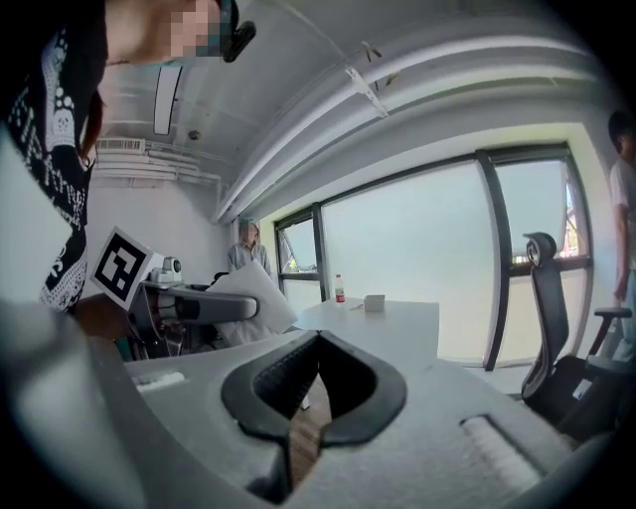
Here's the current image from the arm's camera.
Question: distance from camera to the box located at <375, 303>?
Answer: Roughly 0.839 meters.

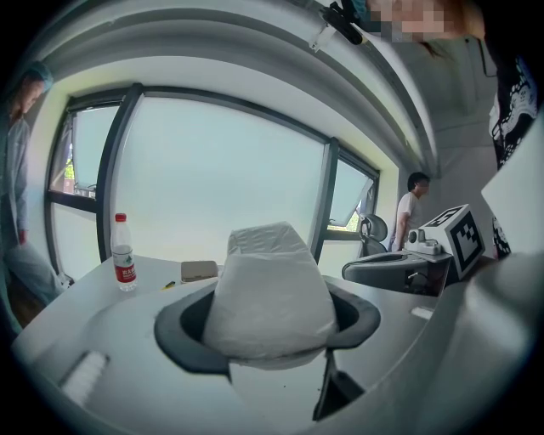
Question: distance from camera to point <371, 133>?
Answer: Roughly 0.846 meters.

